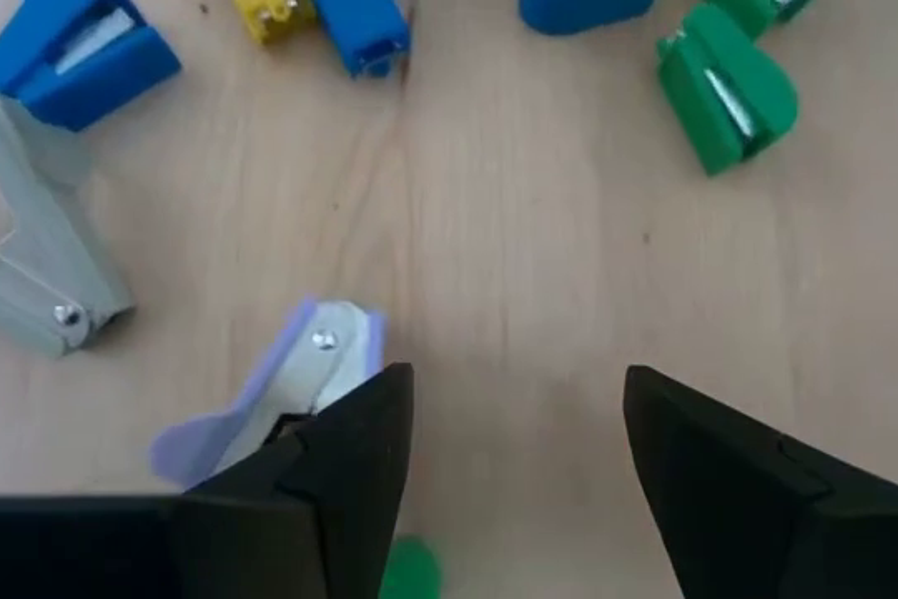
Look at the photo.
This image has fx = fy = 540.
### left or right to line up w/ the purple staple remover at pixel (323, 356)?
Easy: left.

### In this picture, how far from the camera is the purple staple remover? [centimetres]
Approximately 12.2 cm.

